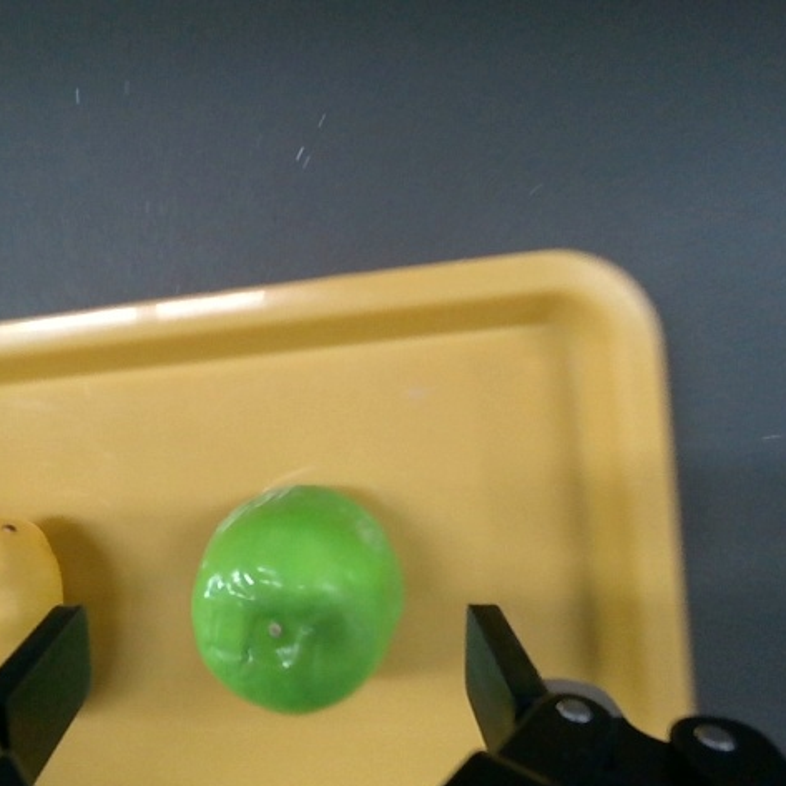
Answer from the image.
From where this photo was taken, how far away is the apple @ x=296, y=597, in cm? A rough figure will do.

20 cm

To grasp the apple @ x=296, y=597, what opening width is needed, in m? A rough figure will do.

0.07 m

